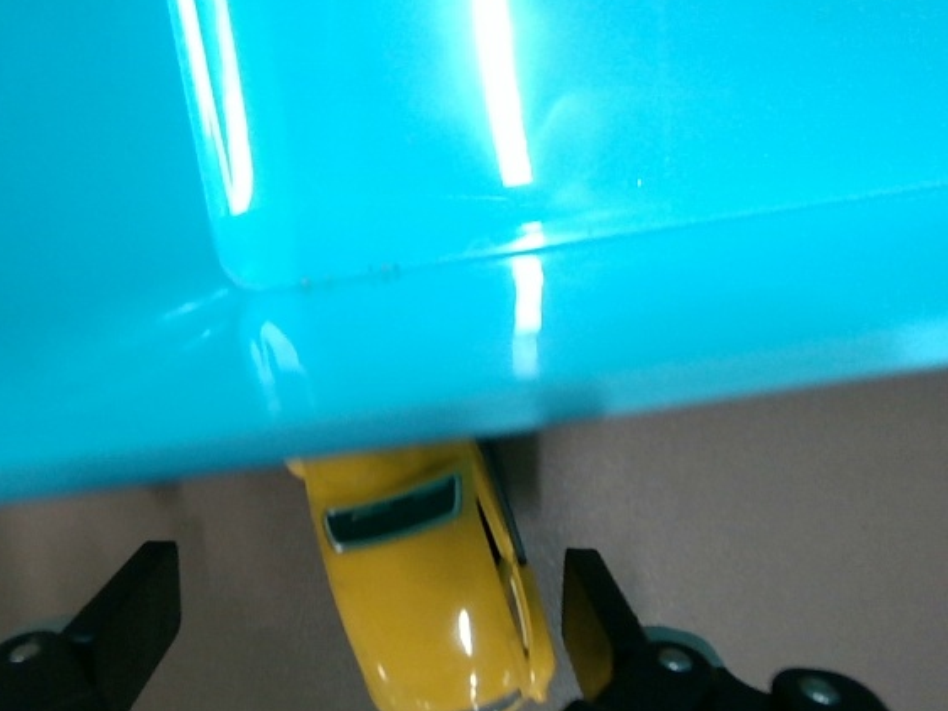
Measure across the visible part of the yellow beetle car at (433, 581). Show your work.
True size ≈ 4.3 cm
Edges: (341, 613), (522, 552)
Size in pixels = sqrt((522 - 341)^2 + (613 - 552)^2) = 191 px
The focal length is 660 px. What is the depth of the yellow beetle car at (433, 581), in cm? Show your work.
Distance = focal length * true size / size in pixels = 660 * 4.3 / 191 = 14.9 cm
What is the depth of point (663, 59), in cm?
15.0
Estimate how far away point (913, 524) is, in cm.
16.7
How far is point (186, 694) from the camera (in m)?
0.18
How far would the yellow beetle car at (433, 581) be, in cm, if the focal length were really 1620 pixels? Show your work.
Distance = focal length * true size / size in pixels = 1620 * 4.3 / 191 = 36.5 cm
